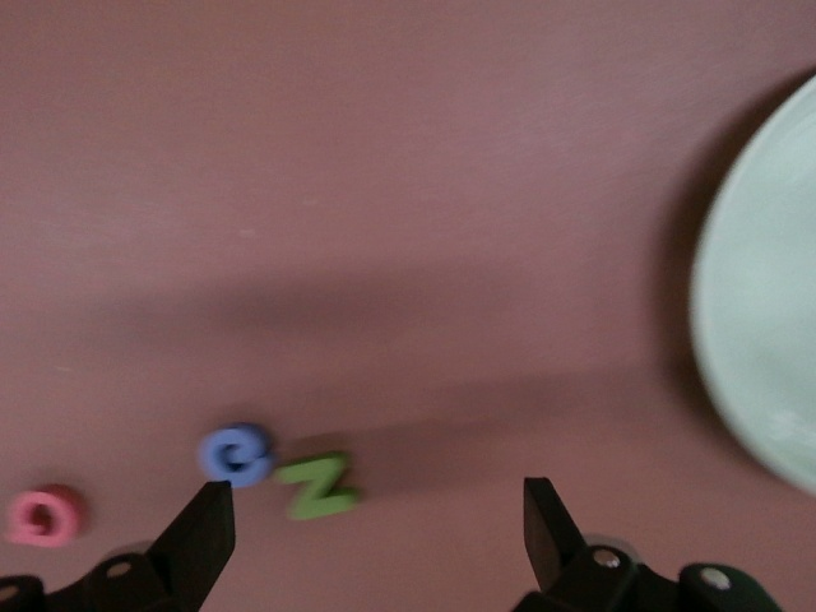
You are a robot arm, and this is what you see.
[request] I want to know the distance between the gripper fingertips and the green plate seen at (760, 344). I need it in cm. Leave out the unit.
[reply] 18.3
[request] Whether the red letter seen at (46, 515) is to the gripper's right.
[reply] no
[request] What's the remaining forward stroke to the red letter seen at (46, 515)? I need it in cm. Leave out the unit.
[reply] 9.2
